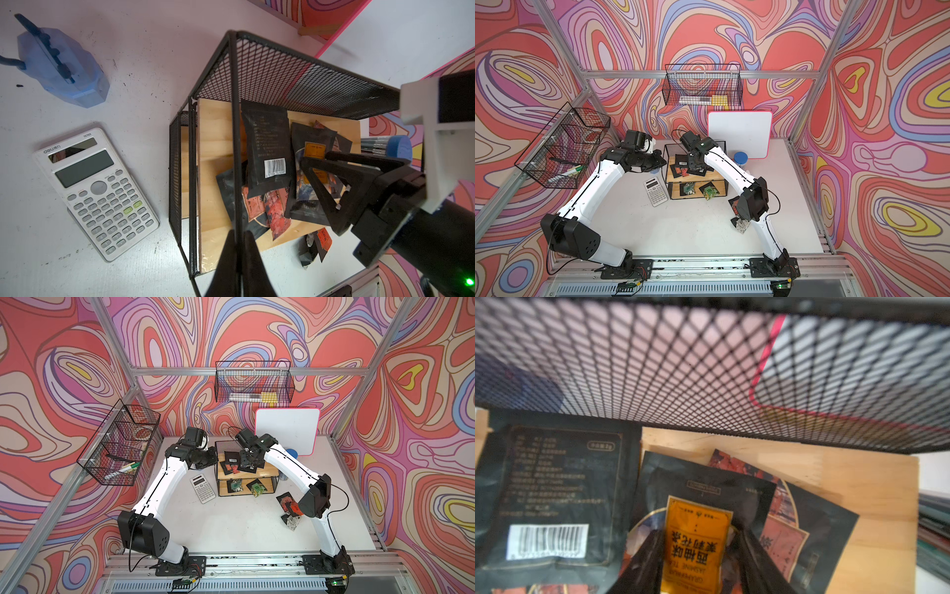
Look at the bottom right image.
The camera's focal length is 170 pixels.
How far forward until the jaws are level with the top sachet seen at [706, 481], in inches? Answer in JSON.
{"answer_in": 0.6}
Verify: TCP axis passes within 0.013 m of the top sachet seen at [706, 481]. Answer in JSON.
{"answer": false}
